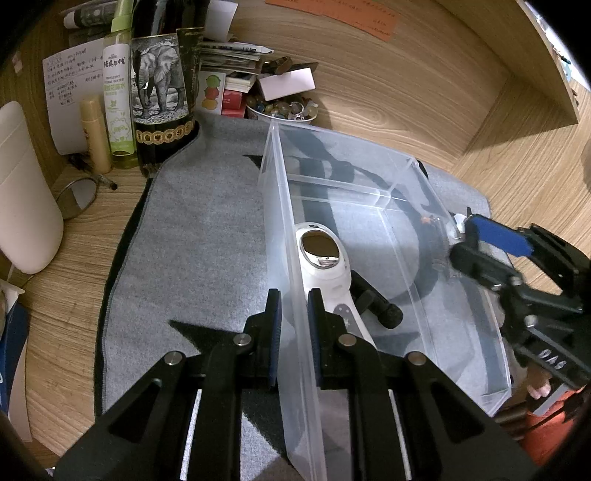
What depth does the camera see the wine bottle at (159, 85) at? Reply in plain English.

I'd say 13.2 centimeters.

How far does the camera sit from point (291, 74)? Reply in plain English.

The camera is 24.4 centimeters from point (291, 74).

Distance of the grey mat at (192, 241) from the lens? Reply in plain English.

About 17.6 centimeters.

Tell me how far into the scene point (257, 433) sits, measured from the camera. Reply in plain English.

Close to 10.3 centimeters.

distance camera point (355, 59)
Reply in plain English.

The camera is 28.1 centimeters from point (355, 59).

Estimate the distance that separates the grey mat at (192, 241) and point (209, 342). Reply in plain English.

Straight line: 8.5 centimeters.

Of point (361, 76) and point (414, 363), which one is farther from the camera? Reply in plain English.

Point (361, 76) is the more distant one.

